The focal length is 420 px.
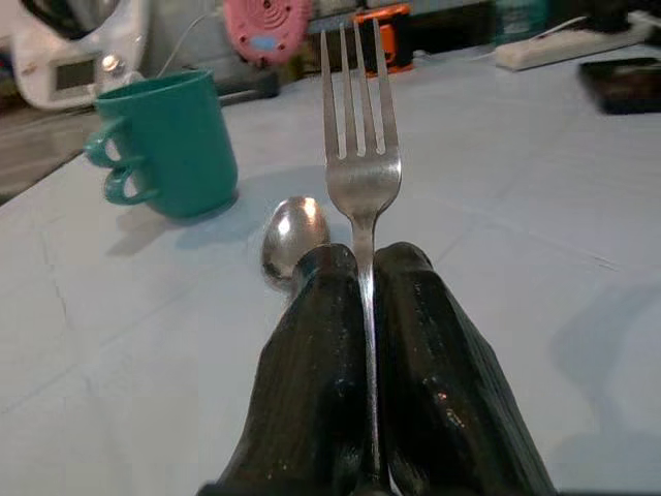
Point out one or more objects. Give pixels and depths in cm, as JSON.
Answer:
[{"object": "silver metal fork", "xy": [357, 158], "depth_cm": 12.1}]

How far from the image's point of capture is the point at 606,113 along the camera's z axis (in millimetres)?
327

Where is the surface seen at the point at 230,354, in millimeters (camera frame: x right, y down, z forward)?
(-42, 48, 177)

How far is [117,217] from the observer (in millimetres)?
327

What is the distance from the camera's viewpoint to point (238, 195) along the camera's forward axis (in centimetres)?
31.9

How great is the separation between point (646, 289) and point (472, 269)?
0.219 feet

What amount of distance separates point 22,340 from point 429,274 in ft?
0.738

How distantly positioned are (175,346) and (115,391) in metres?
0.029

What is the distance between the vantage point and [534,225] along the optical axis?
0.217m

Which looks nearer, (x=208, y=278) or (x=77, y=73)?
(x=208, y=278)

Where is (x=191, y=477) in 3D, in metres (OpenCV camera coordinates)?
(-0.044, 0.075, 0.133)

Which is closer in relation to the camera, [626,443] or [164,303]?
[626,443]

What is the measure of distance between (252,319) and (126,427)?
64 millimetres

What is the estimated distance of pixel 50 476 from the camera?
144mm

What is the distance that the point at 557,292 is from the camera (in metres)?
0.173

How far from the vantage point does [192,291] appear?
222 millimetres

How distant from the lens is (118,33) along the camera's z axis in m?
0.786

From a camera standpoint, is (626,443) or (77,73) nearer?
(626,443)
